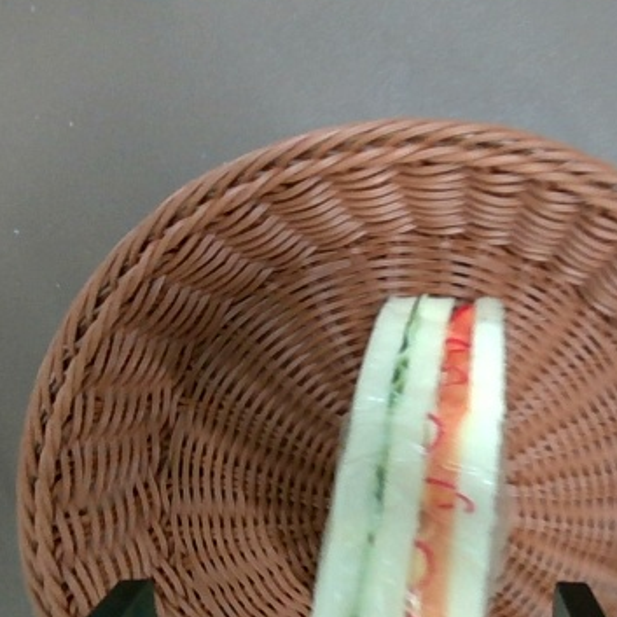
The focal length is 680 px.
> Find the sandwich. Give the pixel, then the depth in inches.
x=415, y=525, 8 inches
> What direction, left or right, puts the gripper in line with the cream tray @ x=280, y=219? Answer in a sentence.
I can't tell, because I don't see any cream tray.
> In the wrist view, how should the gripper be shifted to sit in line with the basket @ x=180, y=383? Round it. Tell me briefly.
Go 3 inches to the left and 1 inch up.
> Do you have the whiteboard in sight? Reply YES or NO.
NO
